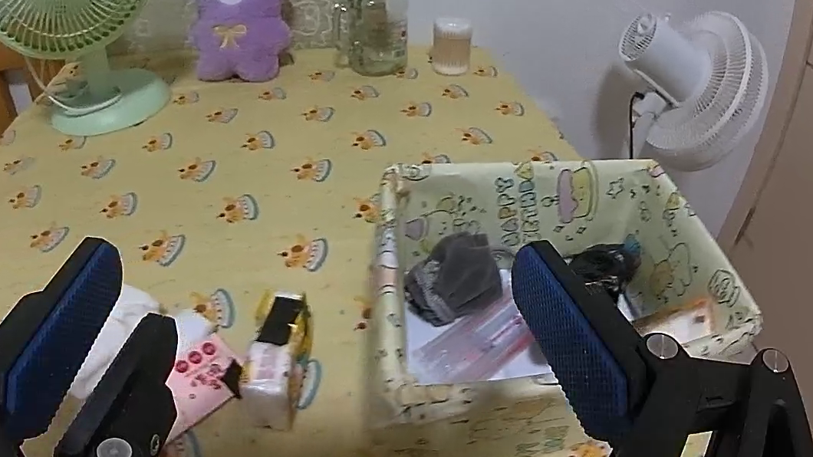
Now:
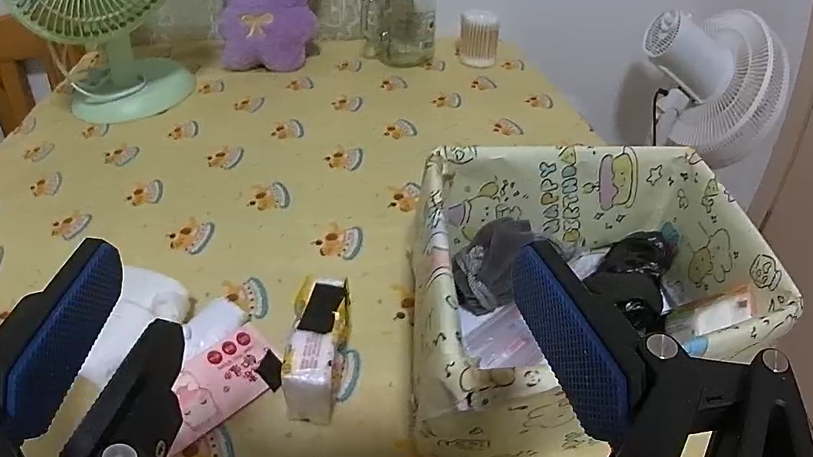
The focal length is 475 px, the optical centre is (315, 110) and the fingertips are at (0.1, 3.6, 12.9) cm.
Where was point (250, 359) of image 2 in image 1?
[215, 368]
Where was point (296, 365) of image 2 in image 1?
[253, 376]
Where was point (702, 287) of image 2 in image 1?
[663, 300]
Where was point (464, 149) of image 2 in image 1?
[419, 165]
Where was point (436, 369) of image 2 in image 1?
[377, 383]
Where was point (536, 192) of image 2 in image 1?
[493, 206]
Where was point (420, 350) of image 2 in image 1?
[372, 362]
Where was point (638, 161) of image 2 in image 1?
[597, 175]
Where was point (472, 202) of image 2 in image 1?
[430, 216]
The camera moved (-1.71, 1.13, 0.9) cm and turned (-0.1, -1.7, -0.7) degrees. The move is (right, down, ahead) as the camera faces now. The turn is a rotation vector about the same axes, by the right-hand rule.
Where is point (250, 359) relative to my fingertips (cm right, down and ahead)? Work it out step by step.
Same point in image 1: (215, 368)
Lens distortion: too large to triangulate
Estimated depth ≈ 24.6 cm
Right of the camera ≈ -3.8 cm
Down from the camera ≈ 14.5 cm
Offset = (right, down, depth) − fingertips = (-3.8, 14.5, 24.6) − (0.1, 3.6, 12.9) = (-3.9, 10.9, 11.7) cm
Would the fingertips close on that exact spot? no
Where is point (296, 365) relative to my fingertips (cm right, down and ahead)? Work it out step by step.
Same point in image 1: (253, 376)
Lens distortion: too large to triangulate
Estimated depth ≈ 20.3 cm
Right of the camera ≈ -0.9 cm
Down from the camera ≈ 12.2 cm
Offset = (right, down, depth) − fingertips = (-0.9, 12.2, 20.3) − (0.1, 3.6, 12.9) = (-1.0, 8.6, 7.4) cm
Would the fingertips close on that exact spot? no
